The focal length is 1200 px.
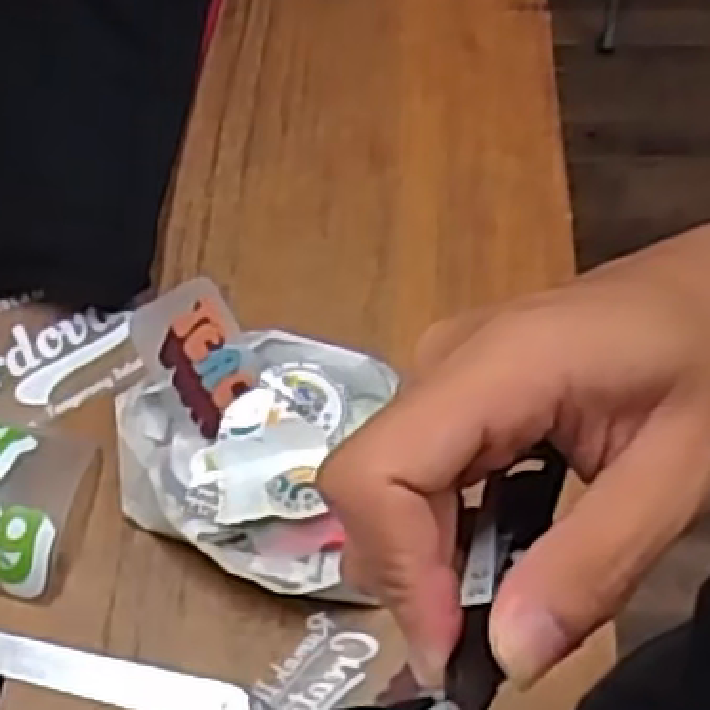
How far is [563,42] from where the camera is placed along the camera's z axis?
6.904ft

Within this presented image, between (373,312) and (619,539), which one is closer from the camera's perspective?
(619,539)

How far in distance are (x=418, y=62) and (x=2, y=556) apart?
524 millimetres

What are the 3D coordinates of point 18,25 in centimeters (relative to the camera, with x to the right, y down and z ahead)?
(-28.7, -28.1, 99.3)

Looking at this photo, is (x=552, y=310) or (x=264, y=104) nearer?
(x=552, y=310)

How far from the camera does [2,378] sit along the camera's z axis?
81.4cm

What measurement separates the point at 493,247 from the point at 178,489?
29.8 cm

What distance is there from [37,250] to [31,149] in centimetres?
11.3

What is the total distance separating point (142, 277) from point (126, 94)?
202 millimetres

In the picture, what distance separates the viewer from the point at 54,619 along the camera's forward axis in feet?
2.379

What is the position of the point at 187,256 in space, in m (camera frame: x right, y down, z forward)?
(-0.123, -0.072, 0.872)

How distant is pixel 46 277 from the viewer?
2.772 feet

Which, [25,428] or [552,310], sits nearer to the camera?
[552,310]

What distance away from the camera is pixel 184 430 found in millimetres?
772

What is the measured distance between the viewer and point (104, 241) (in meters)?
0.880

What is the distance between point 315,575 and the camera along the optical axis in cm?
74.1

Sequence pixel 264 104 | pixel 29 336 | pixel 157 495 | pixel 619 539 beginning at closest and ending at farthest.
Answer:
pixel 619 539, pixel 157 495, pixel 29 336, pixel 264 104

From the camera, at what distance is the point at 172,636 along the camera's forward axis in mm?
729

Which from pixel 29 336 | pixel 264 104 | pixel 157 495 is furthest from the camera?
pixel 264 104

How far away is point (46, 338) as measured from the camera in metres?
0.828

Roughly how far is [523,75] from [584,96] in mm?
1110

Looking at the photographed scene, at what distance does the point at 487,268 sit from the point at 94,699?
16.07 inches

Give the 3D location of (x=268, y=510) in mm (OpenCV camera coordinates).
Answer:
(-54, 96, 740)
